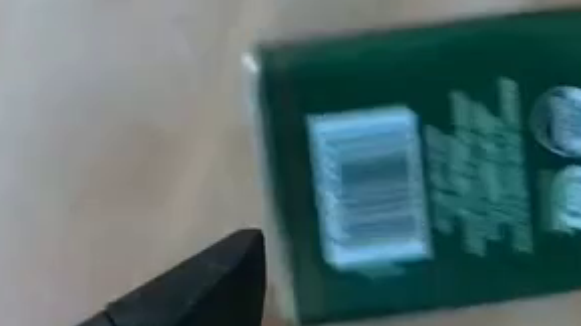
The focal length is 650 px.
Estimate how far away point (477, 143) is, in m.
0.125
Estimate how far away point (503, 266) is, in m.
0.130
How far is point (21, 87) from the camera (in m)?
0.148
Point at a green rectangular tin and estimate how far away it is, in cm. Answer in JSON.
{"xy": [463, 157], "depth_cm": 12.5}
